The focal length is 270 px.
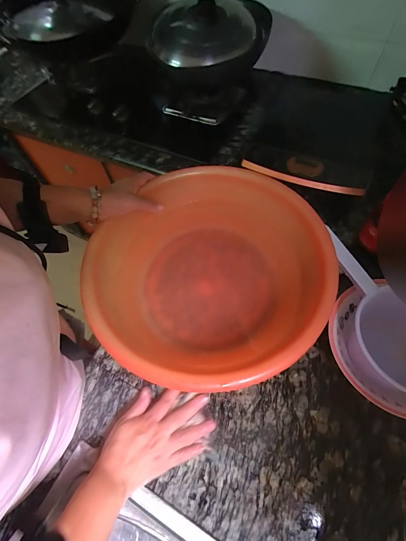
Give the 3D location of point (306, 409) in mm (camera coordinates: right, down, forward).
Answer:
(160, 215, 415)

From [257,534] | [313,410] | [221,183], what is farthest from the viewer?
[221,183]

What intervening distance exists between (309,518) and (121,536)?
1.077 ft

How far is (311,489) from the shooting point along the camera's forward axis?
36.8 cm

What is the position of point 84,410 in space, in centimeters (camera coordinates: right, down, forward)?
(-19.3, 22.7, 43.5)

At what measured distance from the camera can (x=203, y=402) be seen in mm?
410

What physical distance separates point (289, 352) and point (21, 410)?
27.8 centimetres

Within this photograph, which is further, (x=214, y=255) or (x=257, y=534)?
(x=214, y=255)

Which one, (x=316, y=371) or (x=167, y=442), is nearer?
(x=167, y=442)

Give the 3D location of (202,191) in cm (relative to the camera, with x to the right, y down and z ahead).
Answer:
(-0.1, -15.7, 53.0)

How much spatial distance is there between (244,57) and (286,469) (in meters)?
0.870

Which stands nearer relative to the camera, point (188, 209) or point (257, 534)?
point (257, 534)

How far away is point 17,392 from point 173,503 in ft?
1.013

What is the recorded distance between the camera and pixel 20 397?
0.629ft

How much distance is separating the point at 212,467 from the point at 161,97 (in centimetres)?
101.5

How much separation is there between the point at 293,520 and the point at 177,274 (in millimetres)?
398

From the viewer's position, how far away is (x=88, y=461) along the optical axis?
398 millimetres

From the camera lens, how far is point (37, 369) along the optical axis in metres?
0.215

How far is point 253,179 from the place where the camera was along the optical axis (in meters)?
0.492

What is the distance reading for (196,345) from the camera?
0.452 metres

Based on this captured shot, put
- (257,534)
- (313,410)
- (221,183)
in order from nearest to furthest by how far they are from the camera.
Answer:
(257,534)
(313,410)
(221,183)

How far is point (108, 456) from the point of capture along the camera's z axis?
0.351 meters

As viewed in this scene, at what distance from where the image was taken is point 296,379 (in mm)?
437
